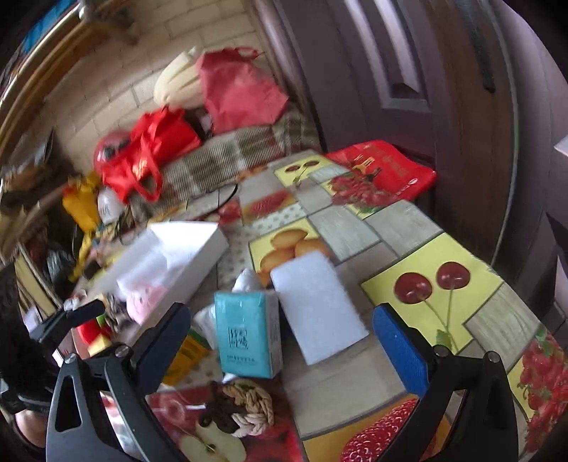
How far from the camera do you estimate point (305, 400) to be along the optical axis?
0.135 meters

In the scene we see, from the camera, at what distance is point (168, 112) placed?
0.575 metres

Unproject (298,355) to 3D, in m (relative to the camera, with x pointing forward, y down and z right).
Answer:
(0.170, 0.099, 0.014)

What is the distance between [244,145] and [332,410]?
2.279 ft

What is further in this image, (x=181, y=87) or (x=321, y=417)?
(x=181, y=87)

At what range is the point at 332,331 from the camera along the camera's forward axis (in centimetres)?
15.5

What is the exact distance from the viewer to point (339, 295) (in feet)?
0.547

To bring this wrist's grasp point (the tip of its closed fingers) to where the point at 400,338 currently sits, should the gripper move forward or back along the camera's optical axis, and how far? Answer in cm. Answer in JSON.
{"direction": "back", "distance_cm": 5.4}

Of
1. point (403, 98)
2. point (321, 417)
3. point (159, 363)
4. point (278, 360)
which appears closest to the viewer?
point (159, 363)

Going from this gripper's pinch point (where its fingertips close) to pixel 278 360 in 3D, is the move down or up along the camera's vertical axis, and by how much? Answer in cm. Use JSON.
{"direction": "down", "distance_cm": 6.1}

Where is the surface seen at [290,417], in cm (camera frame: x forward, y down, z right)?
(12.6, 13.5, 0.7)

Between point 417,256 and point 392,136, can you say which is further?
point 392,136

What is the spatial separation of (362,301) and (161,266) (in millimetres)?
344

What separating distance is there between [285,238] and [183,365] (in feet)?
0.696

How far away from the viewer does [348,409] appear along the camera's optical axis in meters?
0.118

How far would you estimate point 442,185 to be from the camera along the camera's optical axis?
1.446 feet

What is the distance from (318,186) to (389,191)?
0.816 feet

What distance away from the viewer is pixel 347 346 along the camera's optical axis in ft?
0.485

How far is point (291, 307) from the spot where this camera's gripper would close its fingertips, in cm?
4.4

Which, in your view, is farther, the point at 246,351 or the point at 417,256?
the point at 417,256

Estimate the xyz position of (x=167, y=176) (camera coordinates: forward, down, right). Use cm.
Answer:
(66.2, -22.2, -40.0)

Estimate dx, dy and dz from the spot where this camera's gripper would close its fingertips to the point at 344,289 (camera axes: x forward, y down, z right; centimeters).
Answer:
(4.1, 0.4, 5.0)

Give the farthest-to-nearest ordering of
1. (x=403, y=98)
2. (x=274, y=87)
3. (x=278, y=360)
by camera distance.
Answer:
(x=274, y=87)
(x=403, y=98)
(x=278, y=360)

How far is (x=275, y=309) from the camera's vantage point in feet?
0.538

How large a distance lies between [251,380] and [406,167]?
618mm

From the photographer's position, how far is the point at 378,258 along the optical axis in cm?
22.1

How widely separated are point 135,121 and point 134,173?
1.077 feet
